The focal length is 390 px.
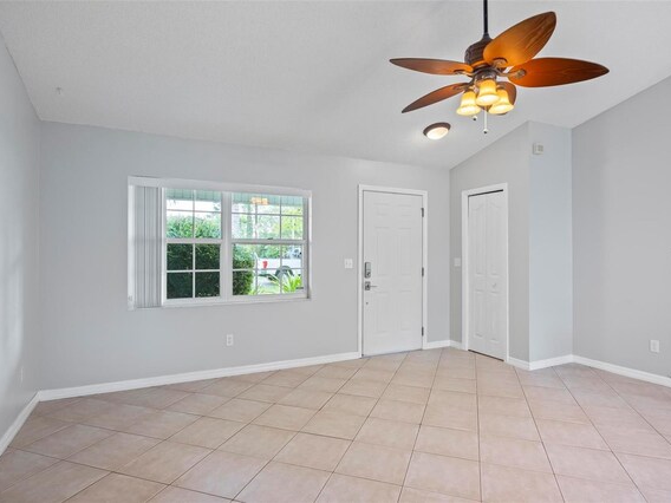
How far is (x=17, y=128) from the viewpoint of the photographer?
108 inches

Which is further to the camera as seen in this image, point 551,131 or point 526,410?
point 551,131

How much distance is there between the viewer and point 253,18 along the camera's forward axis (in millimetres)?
2490

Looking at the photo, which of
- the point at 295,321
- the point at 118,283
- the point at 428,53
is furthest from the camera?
the point at 295,321

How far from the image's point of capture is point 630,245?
3990 millimetres

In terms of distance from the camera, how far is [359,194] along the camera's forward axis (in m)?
4.64

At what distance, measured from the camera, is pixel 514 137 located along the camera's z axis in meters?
4.33

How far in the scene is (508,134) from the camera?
4.40 m

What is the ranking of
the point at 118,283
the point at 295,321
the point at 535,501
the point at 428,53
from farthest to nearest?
the point at 295,321 → the point at 118,283 → the point at 428,53 → the point at 535,501

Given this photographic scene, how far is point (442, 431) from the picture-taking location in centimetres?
277

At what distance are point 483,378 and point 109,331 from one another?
3.62m

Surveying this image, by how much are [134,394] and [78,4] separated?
9.78 feet

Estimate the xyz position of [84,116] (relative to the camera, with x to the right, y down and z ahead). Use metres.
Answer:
(-2.15, -1.16, 3.32)

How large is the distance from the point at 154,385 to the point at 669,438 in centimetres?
413

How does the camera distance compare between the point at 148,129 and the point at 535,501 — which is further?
the point at 148,129

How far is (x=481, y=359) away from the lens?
457cm

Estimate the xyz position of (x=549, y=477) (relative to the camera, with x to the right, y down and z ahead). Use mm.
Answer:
(1219, 1286, 2205)

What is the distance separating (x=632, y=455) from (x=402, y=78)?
3.12 m

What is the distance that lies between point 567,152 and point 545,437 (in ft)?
10.7

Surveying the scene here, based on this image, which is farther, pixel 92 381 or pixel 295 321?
pixel 295 321

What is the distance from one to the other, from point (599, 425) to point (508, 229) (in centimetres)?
219

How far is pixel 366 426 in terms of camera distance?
2848 millimetres

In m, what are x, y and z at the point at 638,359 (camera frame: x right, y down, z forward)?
(3.07, 1.09, 3.92)
